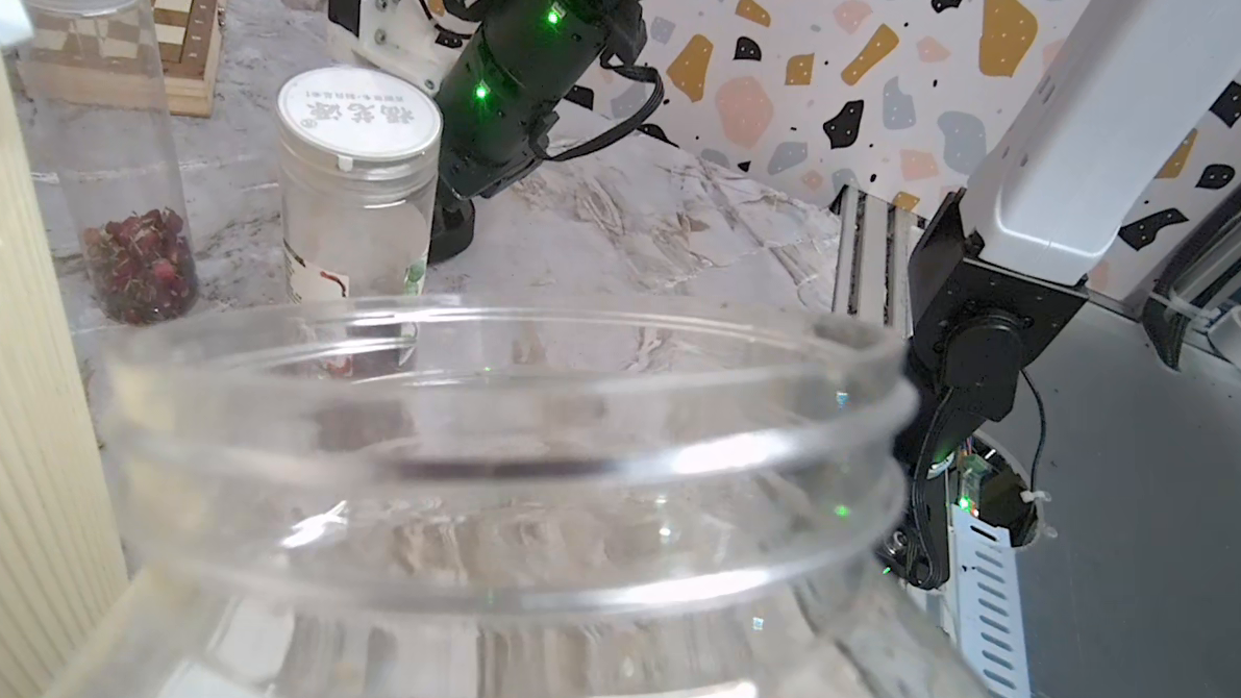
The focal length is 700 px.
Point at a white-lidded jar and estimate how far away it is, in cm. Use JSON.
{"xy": [357, 120], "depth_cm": 27.2}
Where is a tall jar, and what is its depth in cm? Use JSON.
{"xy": [100, 138], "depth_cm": 30.7}
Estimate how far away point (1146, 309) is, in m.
0.643
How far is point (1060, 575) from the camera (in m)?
0.439
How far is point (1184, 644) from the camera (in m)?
0.425
